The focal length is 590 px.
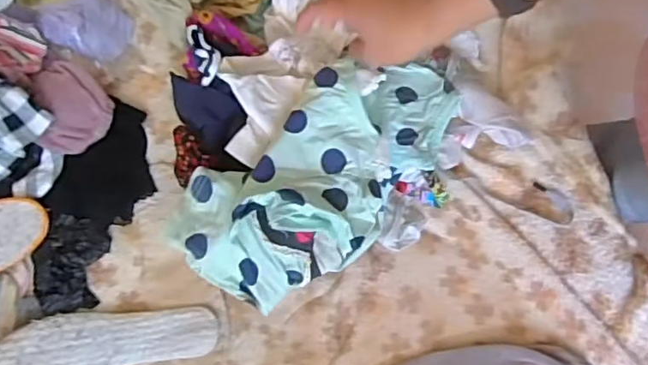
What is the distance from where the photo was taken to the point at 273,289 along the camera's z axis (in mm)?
599

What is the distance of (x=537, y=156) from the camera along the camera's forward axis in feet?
2.27

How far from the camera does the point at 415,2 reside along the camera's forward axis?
1.646ft

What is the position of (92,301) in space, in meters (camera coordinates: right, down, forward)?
(-0.273, 0.139, 0.710)

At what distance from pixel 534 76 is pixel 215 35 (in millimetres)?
376

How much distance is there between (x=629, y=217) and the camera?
695 millimetres

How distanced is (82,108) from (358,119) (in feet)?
1.09

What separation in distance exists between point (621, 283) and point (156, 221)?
550mm

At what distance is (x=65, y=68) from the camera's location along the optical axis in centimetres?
71.7

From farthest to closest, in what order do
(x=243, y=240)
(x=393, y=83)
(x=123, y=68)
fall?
(x=123, y=68) > (x=393, y=83) > (x=243, y=240)

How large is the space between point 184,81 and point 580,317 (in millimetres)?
521

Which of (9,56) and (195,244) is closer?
(195,244)

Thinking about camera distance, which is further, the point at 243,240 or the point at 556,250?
the point at 556,250

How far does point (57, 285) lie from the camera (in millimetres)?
704

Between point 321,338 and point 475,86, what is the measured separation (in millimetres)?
340

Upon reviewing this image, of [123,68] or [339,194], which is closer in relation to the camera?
[339,194]

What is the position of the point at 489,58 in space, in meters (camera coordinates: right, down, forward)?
(0.201, -0.150, 0.694)

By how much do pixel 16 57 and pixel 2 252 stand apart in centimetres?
23.7

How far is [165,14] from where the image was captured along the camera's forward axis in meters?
0.67

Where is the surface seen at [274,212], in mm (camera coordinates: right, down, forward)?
(-47, 29, 569)

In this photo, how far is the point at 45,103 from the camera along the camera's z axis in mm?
707

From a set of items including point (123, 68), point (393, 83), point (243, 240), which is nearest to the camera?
point (243, 240)

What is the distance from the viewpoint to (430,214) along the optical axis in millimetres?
693
